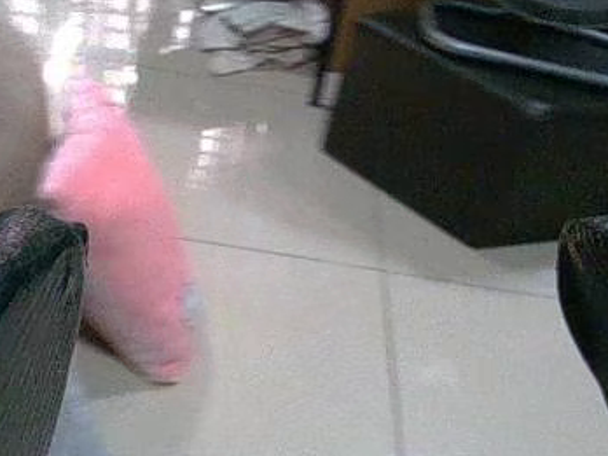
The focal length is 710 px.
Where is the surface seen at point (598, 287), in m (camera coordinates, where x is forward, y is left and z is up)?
(0.093, -0.038, -0.007)

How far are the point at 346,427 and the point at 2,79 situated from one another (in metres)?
0.614

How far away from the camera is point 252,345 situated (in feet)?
3.380

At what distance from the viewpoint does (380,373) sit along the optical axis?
103.9cm

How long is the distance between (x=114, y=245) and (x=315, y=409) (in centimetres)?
36.6

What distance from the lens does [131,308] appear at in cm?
86.8

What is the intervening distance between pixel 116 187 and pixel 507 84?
2.095ft

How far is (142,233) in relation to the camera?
2.748ft

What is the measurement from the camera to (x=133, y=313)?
0.873 meters

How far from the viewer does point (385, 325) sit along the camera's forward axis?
1101 mm

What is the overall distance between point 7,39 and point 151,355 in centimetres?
43.6

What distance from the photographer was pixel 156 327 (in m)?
0.901

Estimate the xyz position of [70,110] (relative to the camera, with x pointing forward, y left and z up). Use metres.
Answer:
(0.840, 0.281, 0.141)

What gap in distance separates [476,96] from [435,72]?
0.079 m

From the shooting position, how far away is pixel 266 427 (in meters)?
0.946

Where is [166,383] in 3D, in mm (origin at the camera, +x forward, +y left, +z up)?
(954, 183, -205)

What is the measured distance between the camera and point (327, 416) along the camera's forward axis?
3.193ft
